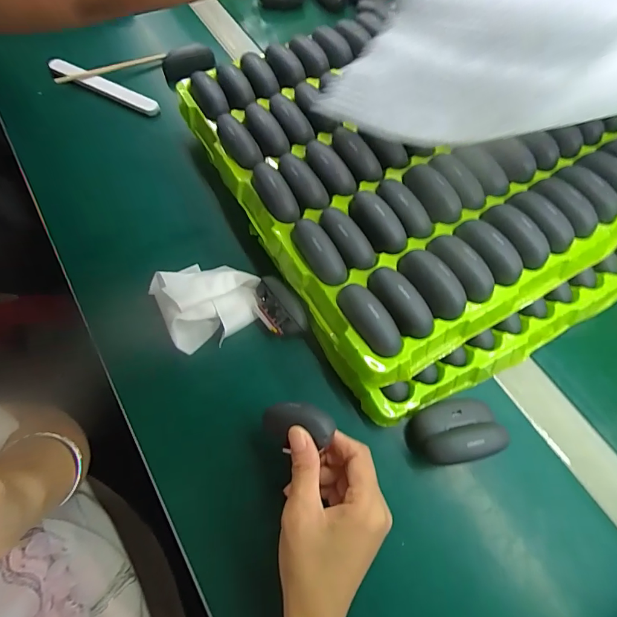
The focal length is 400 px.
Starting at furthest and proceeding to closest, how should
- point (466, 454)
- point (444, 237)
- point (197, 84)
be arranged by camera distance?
point (197, 84) → point (444, 237) → point (466, 454)

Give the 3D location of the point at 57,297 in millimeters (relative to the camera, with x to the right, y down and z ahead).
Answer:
(-492, -21, 793)

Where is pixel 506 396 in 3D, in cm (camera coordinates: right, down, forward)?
(17.8, 8.0, 36.4)

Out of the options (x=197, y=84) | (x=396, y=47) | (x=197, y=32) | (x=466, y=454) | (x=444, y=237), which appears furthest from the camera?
(x=197, y=32)

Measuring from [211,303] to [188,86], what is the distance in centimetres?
26.1

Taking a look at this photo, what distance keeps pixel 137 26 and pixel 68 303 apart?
507 millimetres

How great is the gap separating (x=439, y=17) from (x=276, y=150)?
19.2 centimetres

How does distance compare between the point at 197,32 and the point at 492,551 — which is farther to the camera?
the point at 197,32

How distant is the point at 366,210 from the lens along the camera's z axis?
35.6 cm

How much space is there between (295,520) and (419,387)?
146mm

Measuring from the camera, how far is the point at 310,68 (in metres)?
0.442

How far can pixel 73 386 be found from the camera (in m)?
0.804

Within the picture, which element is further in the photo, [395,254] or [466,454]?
[395,254]

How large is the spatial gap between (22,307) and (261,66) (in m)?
0.663

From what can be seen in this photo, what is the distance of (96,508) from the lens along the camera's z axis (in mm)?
433

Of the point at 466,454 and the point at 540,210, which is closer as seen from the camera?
the point at 466,454

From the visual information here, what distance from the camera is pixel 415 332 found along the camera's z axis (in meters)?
0.321

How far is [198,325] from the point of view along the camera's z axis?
0.385 metres

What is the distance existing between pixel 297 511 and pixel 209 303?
200mm

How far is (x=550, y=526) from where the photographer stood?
1.060 ft

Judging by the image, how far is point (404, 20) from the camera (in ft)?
1.281

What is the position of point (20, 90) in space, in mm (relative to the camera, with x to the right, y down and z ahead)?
(-374, -283, 525)

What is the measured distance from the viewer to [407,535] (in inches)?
12.51
